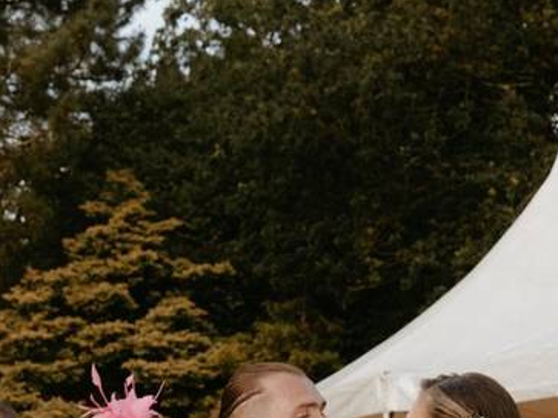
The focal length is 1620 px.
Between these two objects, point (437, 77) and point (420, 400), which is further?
point (437, 77)

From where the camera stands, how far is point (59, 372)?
2780 cm

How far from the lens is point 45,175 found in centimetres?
2949

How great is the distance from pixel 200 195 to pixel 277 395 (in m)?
26.0

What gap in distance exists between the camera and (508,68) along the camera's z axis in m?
24.9

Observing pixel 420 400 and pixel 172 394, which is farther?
pixel 172 394

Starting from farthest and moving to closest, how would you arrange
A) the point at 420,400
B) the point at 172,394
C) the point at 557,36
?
the point at 172,394 → the point at 557,36 → the point at 420,400

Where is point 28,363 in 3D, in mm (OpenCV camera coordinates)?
(-4292, 2644, 27660)

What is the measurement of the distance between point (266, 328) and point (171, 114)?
537 cm

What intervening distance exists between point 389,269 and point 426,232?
873 millimetres

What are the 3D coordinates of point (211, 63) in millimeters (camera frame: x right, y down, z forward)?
(-1264, -2708, 30537)

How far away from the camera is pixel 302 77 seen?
25.6 metres

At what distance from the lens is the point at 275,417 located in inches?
134

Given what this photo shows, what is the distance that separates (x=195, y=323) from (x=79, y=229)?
11.0 feet

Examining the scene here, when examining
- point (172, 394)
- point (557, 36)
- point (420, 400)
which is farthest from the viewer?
point (172, 394)

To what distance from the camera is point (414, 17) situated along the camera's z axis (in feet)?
79.5

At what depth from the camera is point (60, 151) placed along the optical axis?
96.2 feet

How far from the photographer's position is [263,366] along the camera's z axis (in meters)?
3.57

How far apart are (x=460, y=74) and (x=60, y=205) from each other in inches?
346

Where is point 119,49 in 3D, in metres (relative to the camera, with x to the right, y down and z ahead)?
(-2.99, -2.96, 30.54)

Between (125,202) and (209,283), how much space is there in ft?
6.96

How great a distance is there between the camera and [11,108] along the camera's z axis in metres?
29.7

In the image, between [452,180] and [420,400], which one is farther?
[452,180]
